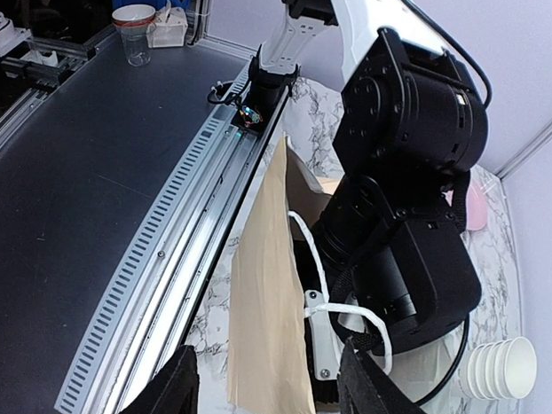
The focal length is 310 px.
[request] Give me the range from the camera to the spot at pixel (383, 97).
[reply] 135mm
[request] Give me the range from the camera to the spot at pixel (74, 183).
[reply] 446mm
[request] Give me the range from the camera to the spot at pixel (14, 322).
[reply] 309mm
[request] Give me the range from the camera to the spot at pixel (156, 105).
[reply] 580mm
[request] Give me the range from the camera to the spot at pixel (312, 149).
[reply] 620mm
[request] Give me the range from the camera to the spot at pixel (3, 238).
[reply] 360mm
